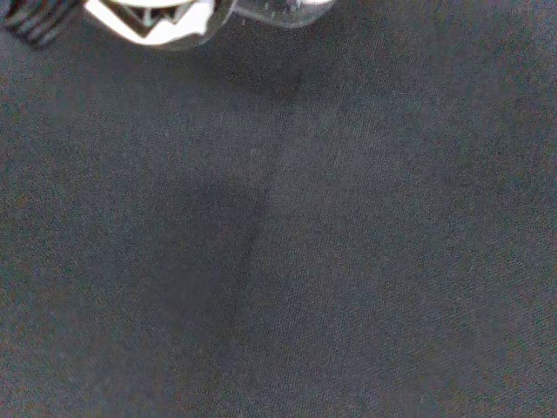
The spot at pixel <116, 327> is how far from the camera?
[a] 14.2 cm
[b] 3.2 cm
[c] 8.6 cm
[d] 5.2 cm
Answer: [a]
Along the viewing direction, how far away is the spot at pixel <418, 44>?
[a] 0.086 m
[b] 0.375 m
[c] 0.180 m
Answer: [c]
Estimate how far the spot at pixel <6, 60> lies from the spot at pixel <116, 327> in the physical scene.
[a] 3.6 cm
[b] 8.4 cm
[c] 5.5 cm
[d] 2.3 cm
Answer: [b]
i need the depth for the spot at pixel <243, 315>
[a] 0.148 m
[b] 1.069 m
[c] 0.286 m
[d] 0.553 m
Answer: [a]
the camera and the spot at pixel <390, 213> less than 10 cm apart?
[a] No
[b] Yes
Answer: [a]
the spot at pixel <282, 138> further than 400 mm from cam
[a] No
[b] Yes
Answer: [a]
